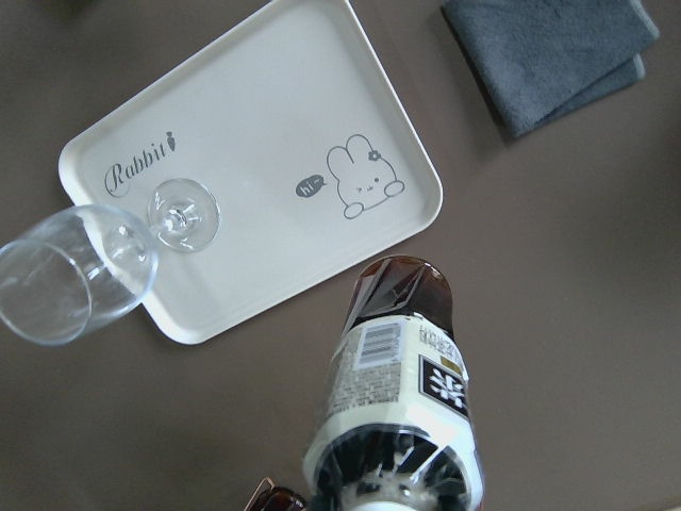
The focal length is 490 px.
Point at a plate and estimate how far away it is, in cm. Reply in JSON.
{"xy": [267, 128], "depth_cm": 43.1}
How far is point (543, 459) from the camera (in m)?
0.497
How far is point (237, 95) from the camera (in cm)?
42.6
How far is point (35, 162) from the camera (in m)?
0.467
